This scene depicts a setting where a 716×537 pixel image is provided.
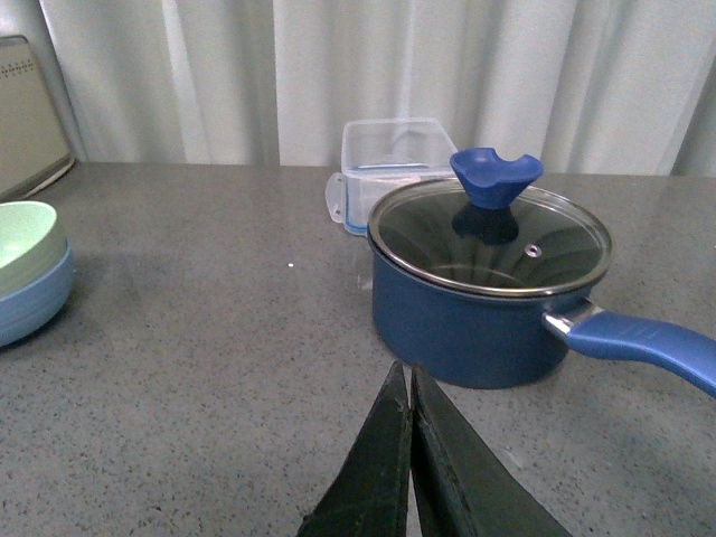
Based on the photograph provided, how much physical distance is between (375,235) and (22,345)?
0.29 meters

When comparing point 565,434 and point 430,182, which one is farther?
point 430,182

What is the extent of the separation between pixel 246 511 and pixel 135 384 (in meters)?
0.13

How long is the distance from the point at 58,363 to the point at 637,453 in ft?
1.31

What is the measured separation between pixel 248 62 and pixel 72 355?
0.47m

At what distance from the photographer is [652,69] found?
23.11 inches

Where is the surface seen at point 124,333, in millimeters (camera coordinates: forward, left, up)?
(358, 189, -49)

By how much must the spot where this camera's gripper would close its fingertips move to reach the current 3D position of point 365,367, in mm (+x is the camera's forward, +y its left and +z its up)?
(227, 3, -46)

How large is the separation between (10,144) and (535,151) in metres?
0.70

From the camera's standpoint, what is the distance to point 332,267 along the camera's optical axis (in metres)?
0.44

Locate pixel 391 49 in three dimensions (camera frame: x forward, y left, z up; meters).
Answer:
(0.604, -0.044, 0.305)

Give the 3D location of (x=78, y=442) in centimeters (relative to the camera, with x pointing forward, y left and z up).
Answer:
(27.2, 17.3, -10.4)

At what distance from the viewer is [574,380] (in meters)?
0.32

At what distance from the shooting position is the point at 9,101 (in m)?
0.55

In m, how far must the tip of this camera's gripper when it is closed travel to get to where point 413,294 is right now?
0.19

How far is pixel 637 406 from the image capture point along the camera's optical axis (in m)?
0.30

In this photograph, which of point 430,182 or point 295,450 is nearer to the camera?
point 295,450

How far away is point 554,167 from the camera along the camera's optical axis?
68.8 centimetres

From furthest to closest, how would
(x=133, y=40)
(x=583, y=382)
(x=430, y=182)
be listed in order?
(x=133, y=40), (x=430, y=182), (x=583, y=382)

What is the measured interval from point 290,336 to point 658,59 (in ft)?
1.97

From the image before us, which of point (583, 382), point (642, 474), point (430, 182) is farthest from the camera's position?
point (430, 182)

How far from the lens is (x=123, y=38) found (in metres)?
0.61

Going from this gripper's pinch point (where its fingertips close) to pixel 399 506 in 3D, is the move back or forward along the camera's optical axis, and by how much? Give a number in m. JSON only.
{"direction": "back", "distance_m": 0.039}

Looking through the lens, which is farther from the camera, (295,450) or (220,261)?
(220,261)

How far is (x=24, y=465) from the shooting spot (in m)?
0.26

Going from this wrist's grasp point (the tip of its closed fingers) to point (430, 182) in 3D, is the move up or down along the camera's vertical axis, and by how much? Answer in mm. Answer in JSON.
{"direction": "up", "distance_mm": 100}

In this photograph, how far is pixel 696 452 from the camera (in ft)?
0.88
